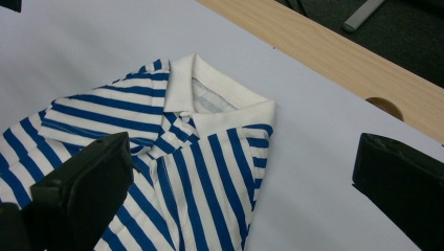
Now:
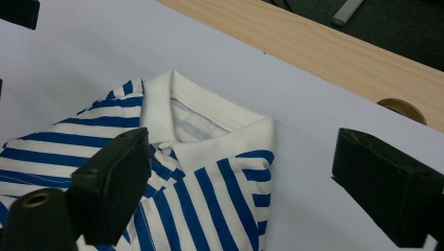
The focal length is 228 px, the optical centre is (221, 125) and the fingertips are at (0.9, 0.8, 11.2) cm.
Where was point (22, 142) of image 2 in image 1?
[68, 101]
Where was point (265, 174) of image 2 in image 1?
[264, 142]
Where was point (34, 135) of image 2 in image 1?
[77, 96]
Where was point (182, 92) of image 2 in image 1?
[202, 73]
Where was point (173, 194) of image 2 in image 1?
[189, 152]
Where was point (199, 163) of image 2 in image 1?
[212, 130]
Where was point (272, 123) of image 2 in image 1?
[274, 105]
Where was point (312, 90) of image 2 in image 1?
[311, 83]
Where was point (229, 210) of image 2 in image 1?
[233, 167]
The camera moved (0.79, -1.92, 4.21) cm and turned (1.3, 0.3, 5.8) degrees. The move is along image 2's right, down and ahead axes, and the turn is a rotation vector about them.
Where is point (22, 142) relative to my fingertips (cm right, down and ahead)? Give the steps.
In image 1: (68, 101)
Lens distortion: small
Corrected for the turn = (68, 101) rotated by (-1.3, -0.3, -5.8) degrees = (65, 122)
Shift in x = 65 − 22 = 43 px
Pixels from centre = 65 − 221 = -156 px
Depth = (focal length × move right − pixels from centre × move ahead) ÷ shift = (228 × 0.79 − (-156) × 4.21) ÷ 43 = (180.12 − (-656.76)) ÷ 43 = 836.88 ÷ 43 = 19.5 cm
Right of the camera ≈ -17.2 cm
Down from the camera ≈ 1.5 cm
Offset = (right, down, depth) − fingertips = (-17.2, 1.5, 19.5) − (0.9, 0.8, 11.2) = (-18.1, 0.7, 8.3) cm
If I closed now, would that point be between the fingertips? no
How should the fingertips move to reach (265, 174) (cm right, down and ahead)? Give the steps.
In image 1: (264, 142)
Lens distortion: small
Corrected for the turn = (264, 142) rotated by (-1.3, -0.3, -5.8) degrees = (265, 143)
Shift in y = 143 − 174 = -31 px
Pixels from centre = 143 − 125 = 18 px
Depth = (focal length × move down − pixels from centre × move ahead) ÷ shift = (228 × (-1.92) − 18 × 4.21) ÷ (-31) = (-437.76 − 75.78) ÷ (-31) = -513.54 ÷ (-31) = 16.6 cm
Right of the camera = (x − centre x) × depth ÷ focal length = (265 − 221) × 16.6 ÷ 228 = 3.2 cm
Down from the camera = (y − centre y) × depth ÷ focal length = (174 − 125) × 16.6 ÷ 228 = 3.6 cm
Offset = (right, down, depth) − fingertips = (3.2, 3.6, 16.6) − (0.9, 0.8, 11.2) = (2.3, 2.8, 5.4) cm
If I closed now, would that point be between the fingertips? no
